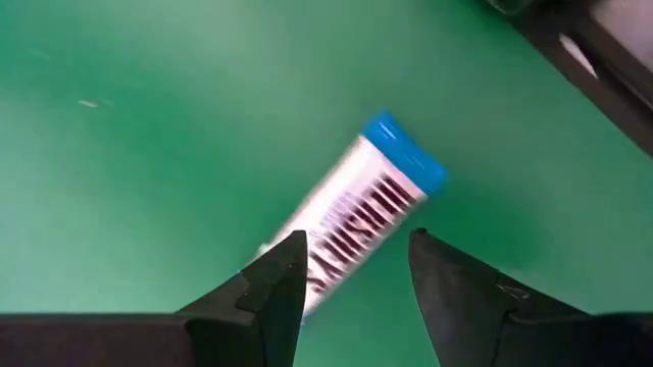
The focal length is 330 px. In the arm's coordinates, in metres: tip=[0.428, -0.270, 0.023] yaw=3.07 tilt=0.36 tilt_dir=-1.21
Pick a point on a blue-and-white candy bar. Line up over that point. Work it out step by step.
Blue-and-white candy bar: pixel (359, 207)
Where the gripper would land: (361, 239)
Offset right in the picture: about -0.001 m
Offset up in the picture: about 0.012 m
Picture right, in the arm's axes = (cos(yaw), sin(yaw)) = (cos(3.07), sin(3.07)) = (-0.997, 0.072)
Picture up, in the arm's axes = (-sin(yaw), cos(yaw)) = (-0.072, -0.997)
Move = offset right * picture right + offset up * picture up = -0.001 * (-0.997, 0.072) + 0.012 * (-0.072, -0.997) = (0.000, -0.012) m
Target = tip + move = (0.428, -0.270) + (0.000, -0.012) = (0.428, -0.282) m
Length of the move = sqrt(0.000^2 + (-0.012)^2) = 0.012 m
Already lined up (within 0.02 m)? 0.012 < 0.02, so yes
